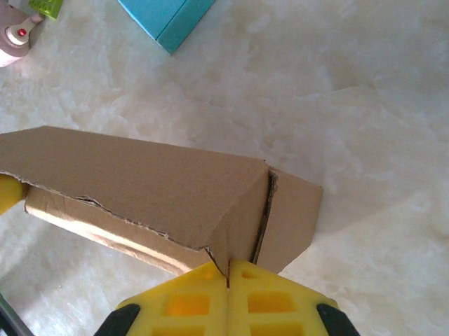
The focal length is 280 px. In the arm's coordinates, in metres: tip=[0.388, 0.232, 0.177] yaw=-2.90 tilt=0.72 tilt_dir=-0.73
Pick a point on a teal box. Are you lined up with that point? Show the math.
Teal box: pixel (167, 20)
Going straight down, the gripper lands at: (274, 250)
Offset right in the picture ≈ -0.130 m
Offset up in the picture ≈ 0.221 m
Picture right, in the arm's axes = (cos(yaw), sin(yaw)) = (cos(-2.90), sin(-2.90)) = (-0.971, -0.239)
Picture up, in the arm's axes = (-sin(yaw), cos(yaw)) = (0.239, -0.971)
Move = offset right * picture right + offset up * picture up = -0.130 * (-0.971, -0.239) + 0.221 * (0.239, -0.971) = (0.179, -0.184) m
Target = tip + move = (0.388, 0.232) + (0.179, -0.184) = (0.567, 0.048) m
Length of the move = sqrt(0.179^2 + (-0.184)^2) = 0.257 m
Lined up (within 0.02 m)? 0.257 >= 0.02, so no
